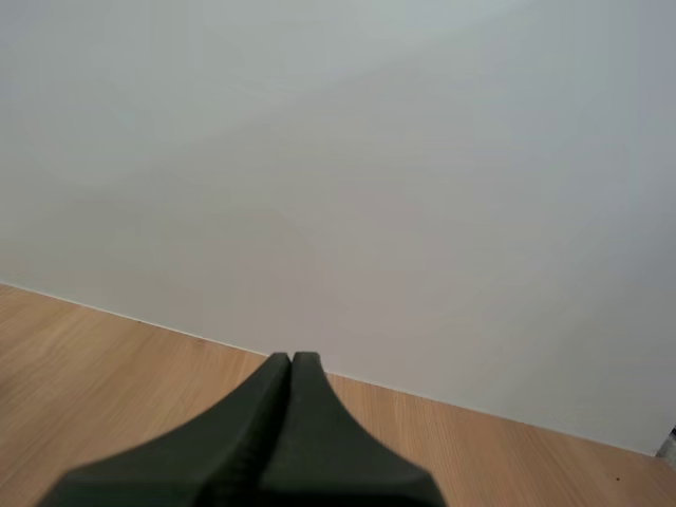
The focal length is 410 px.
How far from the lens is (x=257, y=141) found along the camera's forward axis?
1.205ft

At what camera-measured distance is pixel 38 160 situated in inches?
15.03

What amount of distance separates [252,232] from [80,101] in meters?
0.190

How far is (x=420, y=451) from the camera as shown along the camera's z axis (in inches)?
14.73

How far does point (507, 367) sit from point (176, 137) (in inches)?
15.96

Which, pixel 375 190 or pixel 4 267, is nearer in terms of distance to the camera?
pixel 375 190

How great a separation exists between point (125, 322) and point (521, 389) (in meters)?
0.432

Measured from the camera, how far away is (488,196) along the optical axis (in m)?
0.377

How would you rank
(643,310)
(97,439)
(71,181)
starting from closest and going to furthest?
(97,439), (71,181), (643,310)

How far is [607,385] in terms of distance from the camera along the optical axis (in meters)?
0.444

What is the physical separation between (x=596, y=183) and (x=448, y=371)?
0.236 meters

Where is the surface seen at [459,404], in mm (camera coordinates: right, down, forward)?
(134, 164, 457)

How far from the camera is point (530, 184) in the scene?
372 millimetres

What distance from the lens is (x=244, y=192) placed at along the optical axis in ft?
1.260

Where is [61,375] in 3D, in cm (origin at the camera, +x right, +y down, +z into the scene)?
(-23.1, 9.7, 33.5)

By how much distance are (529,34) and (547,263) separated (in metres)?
0.206

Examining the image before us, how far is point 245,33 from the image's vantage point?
337 millimetres

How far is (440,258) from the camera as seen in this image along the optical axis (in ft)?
1.311

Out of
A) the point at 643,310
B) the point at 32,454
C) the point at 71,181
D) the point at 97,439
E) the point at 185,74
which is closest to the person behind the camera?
the point at 32,454

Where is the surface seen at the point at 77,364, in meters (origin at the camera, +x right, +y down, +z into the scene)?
(-0.228, 0.093, 0.351)

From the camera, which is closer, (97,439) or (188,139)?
(97,439)

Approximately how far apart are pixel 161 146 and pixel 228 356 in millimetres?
216
